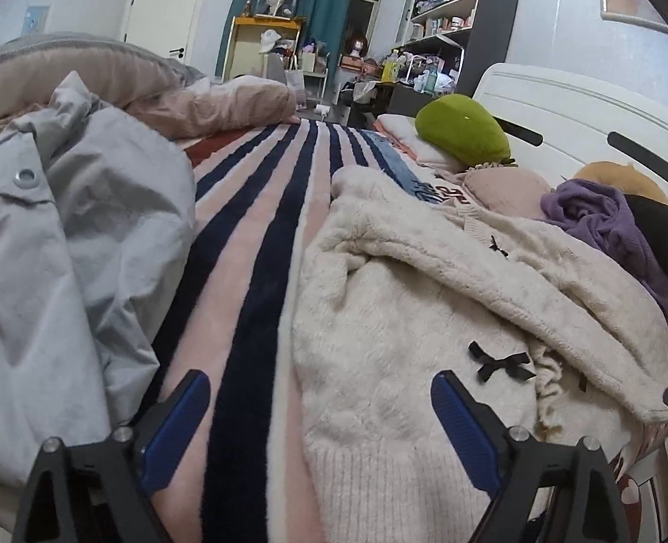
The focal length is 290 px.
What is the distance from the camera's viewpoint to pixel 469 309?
22.5 cm

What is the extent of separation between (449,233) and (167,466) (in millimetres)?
298

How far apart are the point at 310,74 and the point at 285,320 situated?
2828mm

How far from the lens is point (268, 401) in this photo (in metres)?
0.157

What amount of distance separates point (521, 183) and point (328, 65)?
2498 mm

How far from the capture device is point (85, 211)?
0.151 meters

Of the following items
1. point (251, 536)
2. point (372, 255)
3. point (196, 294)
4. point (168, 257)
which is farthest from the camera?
point (372, 255)

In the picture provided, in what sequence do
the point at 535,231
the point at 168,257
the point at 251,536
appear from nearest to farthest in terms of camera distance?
the point at 251,536
the point at 168,257
the point at 535,231

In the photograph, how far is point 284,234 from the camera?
0.323 meters

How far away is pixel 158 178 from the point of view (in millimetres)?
187

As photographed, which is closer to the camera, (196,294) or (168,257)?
(168,257)

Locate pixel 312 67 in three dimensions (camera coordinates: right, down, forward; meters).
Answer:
(-0.175, -1.937, 2.257)

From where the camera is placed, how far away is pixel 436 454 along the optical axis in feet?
0.431

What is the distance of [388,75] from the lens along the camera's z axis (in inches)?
59.27

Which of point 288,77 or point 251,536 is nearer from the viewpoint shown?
point 251,536

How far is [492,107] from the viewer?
1121 millimetres

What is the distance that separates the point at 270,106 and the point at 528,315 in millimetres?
910

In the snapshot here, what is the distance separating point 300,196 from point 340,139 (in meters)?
0.619

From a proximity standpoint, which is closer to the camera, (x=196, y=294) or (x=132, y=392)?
(x=132, y=392)

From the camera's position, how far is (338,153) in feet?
2.448

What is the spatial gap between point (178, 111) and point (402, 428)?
0.717m

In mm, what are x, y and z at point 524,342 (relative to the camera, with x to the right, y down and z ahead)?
(158, 56, 198)

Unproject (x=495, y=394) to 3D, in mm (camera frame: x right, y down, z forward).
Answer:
(110, 81, 162)
